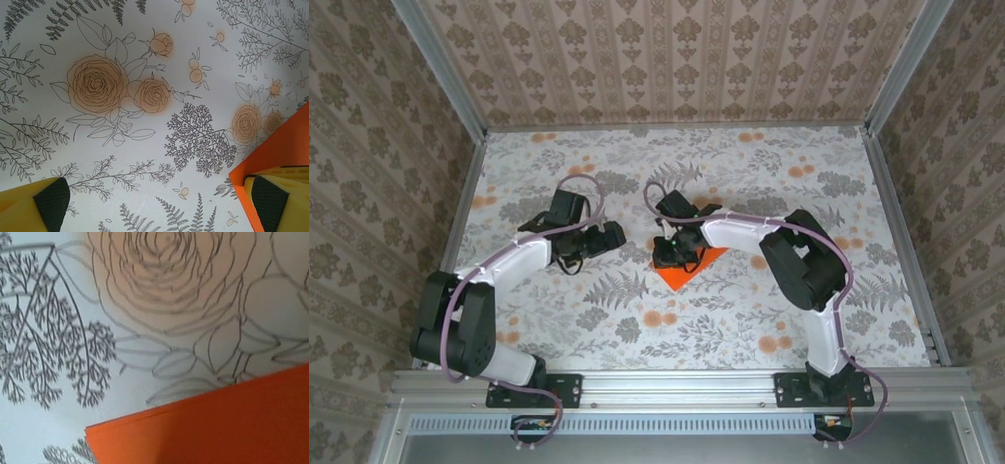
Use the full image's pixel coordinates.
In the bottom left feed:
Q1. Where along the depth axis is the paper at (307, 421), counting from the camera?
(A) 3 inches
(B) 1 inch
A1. (A)

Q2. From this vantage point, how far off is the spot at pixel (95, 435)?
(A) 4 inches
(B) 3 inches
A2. (A)

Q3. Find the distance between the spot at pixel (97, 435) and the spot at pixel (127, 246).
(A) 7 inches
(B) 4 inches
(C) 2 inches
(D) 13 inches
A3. (C)

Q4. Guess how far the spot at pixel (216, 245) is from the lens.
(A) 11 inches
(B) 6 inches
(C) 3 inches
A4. (C)

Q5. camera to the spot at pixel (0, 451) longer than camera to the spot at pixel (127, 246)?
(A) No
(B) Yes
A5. (B)

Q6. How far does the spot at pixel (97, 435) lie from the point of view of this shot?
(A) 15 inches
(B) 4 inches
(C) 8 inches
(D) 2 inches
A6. (B)

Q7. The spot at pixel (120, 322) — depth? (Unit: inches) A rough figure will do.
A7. 3 inches

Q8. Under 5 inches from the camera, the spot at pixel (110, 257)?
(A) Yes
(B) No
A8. (A)

